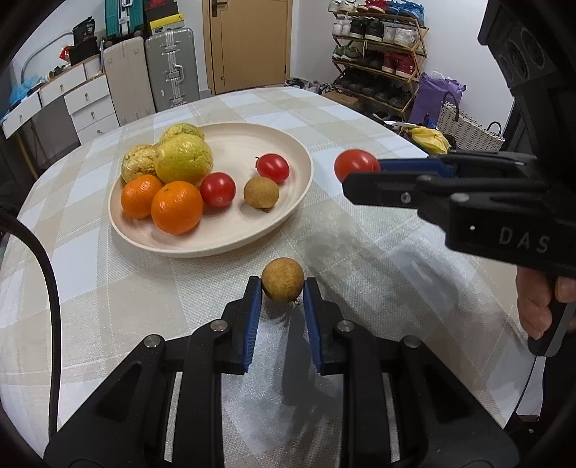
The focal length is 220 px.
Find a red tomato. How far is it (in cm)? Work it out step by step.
Location: (219, 187)
Endpoints: (218, 172), (218, 207)
Size in pixels = 207 − 172 = 35 px
Actual size ≈ 3.4 cm
Depth = focal length × actual size / size in pixels = 220 × 3.4 / 35 = 21.4 cm
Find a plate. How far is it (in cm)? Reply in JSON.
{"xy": [237, 143], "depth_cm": 29.9}
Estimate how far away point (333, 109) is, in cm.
46.5
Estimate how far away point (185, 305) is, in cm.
15.6
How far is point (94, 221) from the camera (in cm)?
21.0
